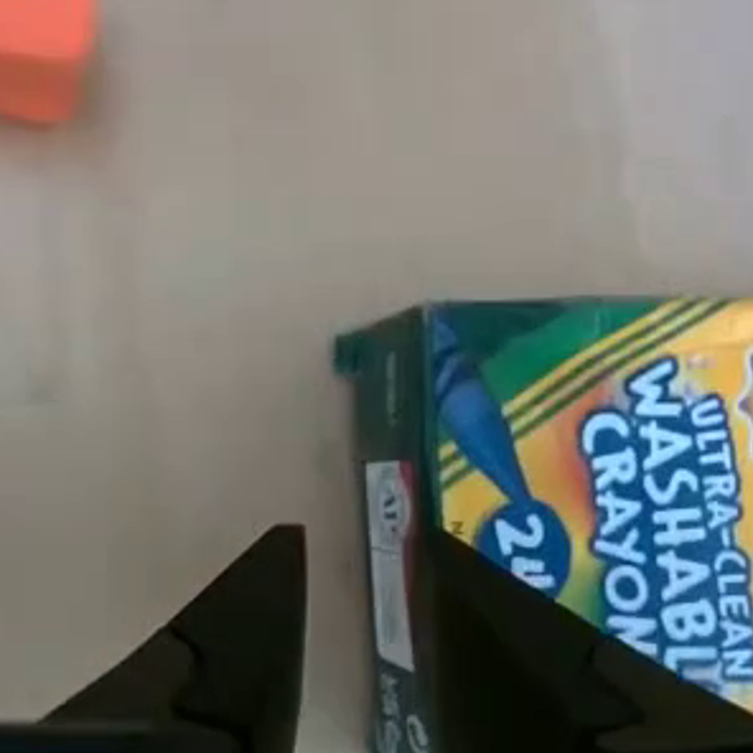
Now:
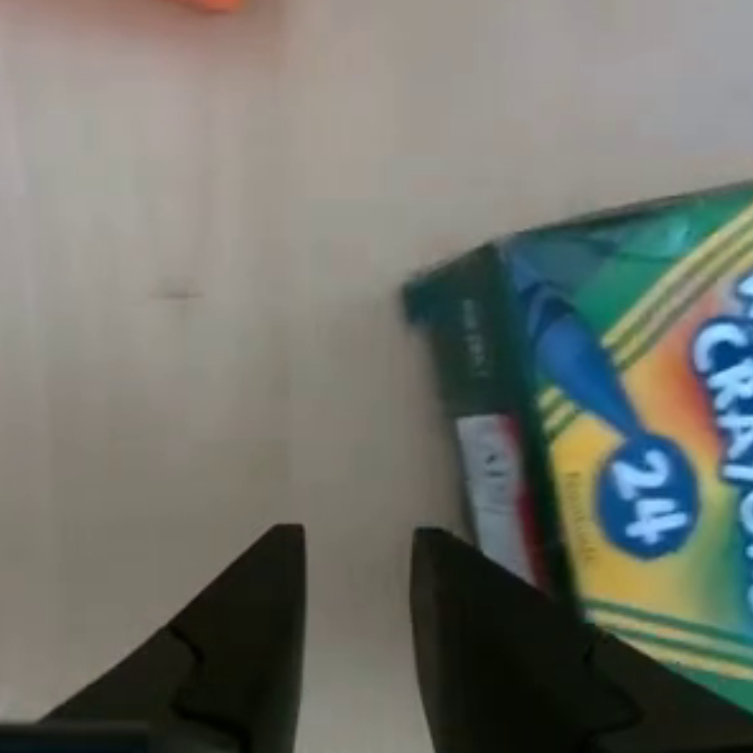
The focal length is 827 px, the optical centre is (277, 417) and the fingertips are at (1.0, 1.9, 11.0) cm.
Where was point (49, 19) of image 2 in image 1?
out of view
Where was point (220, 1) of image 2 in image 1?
[45, 120]
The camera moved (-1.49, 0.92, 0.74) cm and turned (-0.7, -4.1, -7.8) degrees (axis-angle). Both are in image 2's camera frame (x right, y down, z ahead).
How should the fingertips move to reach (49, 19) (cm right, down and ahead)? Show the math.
Match in image 1: out of view, so can't triangulate
Depth ≈ 11.7 cm
Right of the camera = (x − centre x) × depth ÷ focal length = (49 − 277) × 11.7 ÷ 827 = -3.2 cm
Down from the camera = (y − centre y) × depth ÷ focal length = (19 − 417) × 11.7 ÷ 827 = -5.6 cm
Offset = (right, down, depth) − fingertips = (-3.2, -5.6, 11.7) − (1.0, 1.9, 11.0) = (-4.2, -7.5, 0.7) cm
Between the fingers? no
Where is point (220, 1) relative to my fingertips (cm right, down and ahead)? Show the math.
Match in image 1: (45, 120)
Lens distortion: small
With the camera's turn undone = (45, 120) rotated by (0.7, 4.1, 7.8) degrees = (149, 89)
Disparity in y = 89 − 1 = 88 px
Pixels from centre = 89 − 417 = -328 px
Depth = (focal length × move down − pixels from centre × move ahead) ÷ disparity = (827 × 0.92 − (-328) × 0.74) ÷ 88 = (760.84 − (-242.72)) ÷ 88 = 1003.56 ÷ 88 = 11.4 cm
Right of the camera = (x − centre x) × depth ÷ focal length = (220 − 277) × 11.4 ÷ 827 = -0.8 cm
Down from the camera = (y − centre y) × depth ÷ focal length = (1 − 417) × 11.4 ÷ 827 = -5.7 cm
Offset = (right, down, depth) − fingertips = (-0.8, -5.7, 11.4) − (1.0, 1.9, 11.0) = (-1.8, -7.6, 0.4) cm
Between the fingers? no
